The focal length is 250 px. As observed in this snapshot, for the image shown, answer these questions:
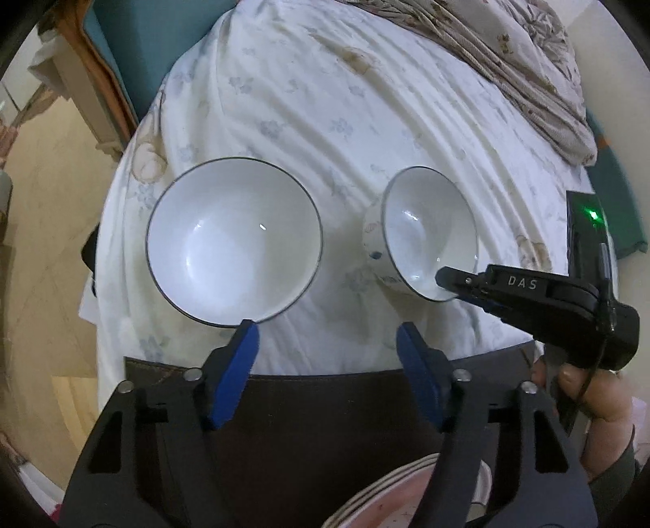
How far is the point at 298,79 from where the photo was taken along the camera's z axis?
24.0cm

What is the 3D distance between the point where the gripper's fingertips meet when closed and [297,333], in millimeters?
65

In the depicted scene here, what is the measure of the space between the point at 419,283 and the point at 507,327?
16.9 cm

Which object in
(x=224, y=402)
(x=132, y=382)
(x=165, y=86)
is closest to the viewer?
(x=224, y=402)

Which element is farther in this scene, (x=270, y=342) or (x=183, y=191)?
(x=270, y=342)

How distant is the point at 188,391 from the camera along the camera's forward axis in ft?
0.213

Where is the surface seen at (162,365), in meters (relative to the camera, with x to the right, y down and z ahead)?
(-0.126, 0.080, 0.149)

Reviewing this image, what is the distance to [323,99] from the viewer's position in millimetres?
244

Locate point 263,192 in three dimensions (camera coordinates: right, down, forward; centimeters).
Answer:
(-4.5, -4.9, 17.1)

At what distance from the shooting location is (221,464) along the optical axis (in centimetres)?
13.9

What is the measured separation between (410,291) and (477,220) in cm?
17.8

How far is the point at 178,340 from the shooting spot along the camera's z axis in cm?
15.9

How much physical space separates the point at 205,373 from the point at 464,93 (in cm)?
57.8

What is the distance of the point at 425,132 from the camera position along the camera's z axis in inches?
10.84

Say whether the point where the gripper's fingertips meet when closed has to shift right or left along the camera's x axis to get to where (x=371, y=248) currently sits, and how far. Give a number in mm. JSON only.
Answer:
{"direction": "right", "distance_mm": 33}

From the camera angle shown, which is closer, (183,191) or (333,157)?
(183,191)

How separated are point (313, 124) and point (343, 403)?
0.866 ft

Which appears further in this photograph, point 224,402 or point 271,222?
point 271,222

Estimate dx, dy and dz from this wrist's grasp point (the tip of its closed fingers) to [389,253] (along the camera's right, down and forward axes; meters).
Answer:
(0.042, -0.040, 0.036)

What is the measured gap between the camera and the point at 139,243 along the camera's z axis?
16.2 centimetres

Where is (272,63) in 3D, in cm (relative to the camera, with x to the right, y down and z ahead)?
(-6.8, -24.6, 23.5)

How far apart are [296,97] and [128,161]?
18.8 cm

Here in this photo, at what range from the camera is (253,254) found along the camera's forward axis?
192 millimetres

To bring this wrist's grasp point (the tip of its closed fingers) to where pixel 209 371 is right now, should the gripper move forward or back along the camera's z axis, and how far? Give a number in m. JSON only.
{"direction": "back", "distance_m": 0.052}

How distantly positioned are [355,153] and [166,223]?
0.191 m

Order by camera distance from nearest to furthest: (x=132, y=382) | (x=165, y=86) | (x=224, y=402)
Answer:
1. (x=224, y=402)
2. (x=132, y=382)
3. (x=165, y=86)

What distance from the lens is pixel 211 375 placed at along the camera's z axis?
2.99 inches
